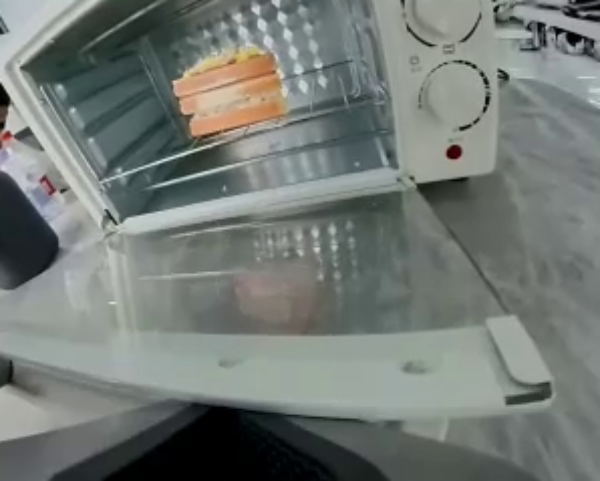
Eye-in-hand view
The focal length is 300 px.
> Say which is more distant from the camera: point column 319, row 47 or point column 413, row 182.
point column 319, row 47
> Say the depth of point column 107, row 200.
about 30.3 cm
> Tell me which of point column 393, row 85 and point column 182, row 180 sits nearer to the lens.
point column 393, row 85
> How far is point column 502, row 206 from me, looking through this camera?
about 23.4 cm
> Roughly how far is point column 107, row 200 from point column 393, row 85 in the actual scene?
about 31.5 cm
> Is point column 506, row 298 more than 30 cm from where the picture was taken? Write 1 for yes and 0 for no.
0
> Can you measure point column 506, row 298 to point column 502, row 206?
about 9.4 cm
